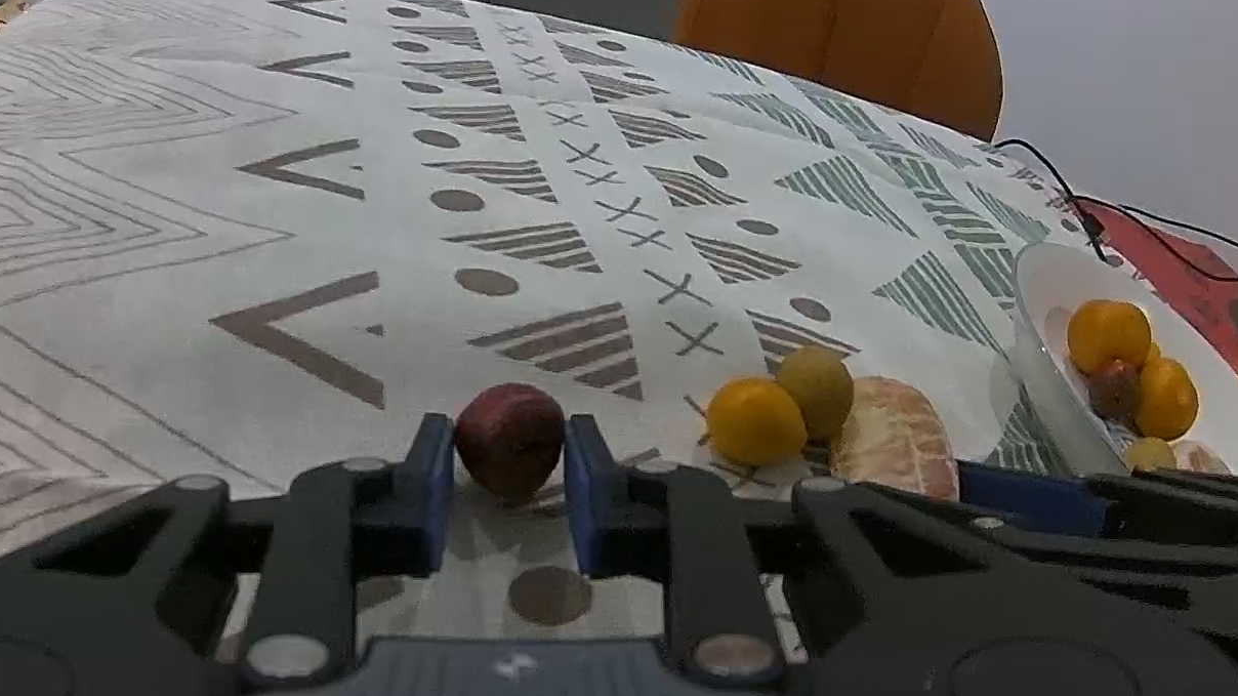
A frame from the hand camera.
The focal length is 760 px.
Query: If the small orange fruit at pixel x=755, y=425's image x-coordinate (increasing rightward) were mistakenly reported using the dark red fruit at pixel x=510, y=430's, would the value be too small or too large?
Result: Too small.
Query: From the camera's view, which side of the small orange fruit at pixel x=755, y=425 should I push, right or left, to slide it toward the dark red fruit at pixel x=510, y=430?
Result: Right.
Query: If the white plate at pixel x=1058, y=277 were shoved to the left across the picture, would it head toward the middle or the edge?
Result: The middle.
